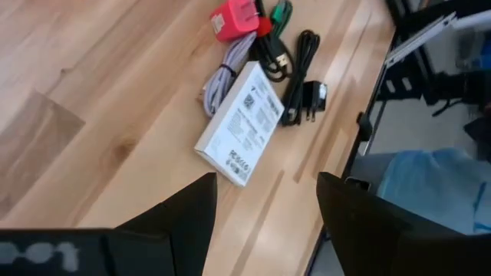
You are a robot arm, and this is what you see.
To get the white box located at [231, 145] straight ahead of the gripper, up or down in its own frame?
down
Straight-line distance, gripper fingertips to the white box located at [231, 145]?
5.9 in
